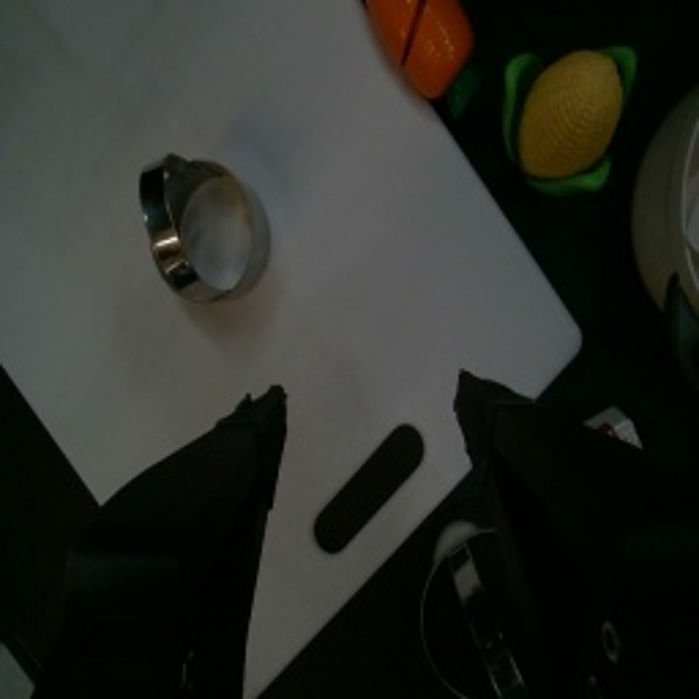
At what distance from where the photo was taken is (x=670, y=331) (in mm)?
215

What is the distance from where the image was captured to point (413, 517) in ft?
0.865

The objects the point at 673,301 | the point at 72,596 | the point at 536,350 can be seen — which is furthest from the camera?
the point at 536,350

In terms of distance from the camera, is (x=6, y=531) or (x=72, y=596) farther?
(x=6, y=531)

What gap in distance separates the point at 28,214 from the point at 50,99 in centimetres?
5.6

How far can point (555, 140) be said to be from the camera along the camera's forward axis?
0.200 meters

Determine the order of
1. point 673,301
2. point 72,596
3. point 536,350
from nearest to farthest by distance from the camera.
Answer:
point 72,596, point 673,301, point 536,350

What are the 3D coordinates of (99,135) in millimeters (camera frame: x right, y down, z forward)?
(-158, -100, 267)

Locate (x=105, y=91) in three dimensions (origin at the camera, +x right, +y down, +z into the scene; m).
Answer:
(-0.154, -0.120, 0.265)

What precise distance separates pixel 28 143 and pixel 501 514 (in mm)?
320

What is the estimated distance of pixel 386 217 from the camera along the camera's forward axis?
255 millimetres

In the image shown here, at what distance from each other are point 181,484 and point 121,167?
0.235m

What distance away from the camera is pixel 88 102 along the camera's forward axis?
0.266 metres

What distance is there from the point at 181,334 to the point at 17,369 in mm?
116

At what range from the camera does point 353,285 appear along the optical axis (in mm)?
259

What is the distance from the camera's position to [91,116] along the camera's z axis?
266mm

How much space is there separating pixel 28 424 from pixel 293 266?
197mm

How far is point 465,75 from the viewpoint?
0.754 feet

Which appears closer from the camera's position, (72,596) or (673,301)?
(72,596)

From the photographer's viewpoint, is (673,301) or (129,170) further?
(129,170)

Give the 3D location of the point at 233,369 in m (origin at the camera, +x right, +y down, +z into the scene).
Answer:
(-0.074, 0.011, 0.268)

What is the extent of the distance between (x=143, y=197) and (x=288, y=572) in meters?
0.185

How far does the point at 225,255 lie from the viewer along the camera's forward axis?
242 millimetres
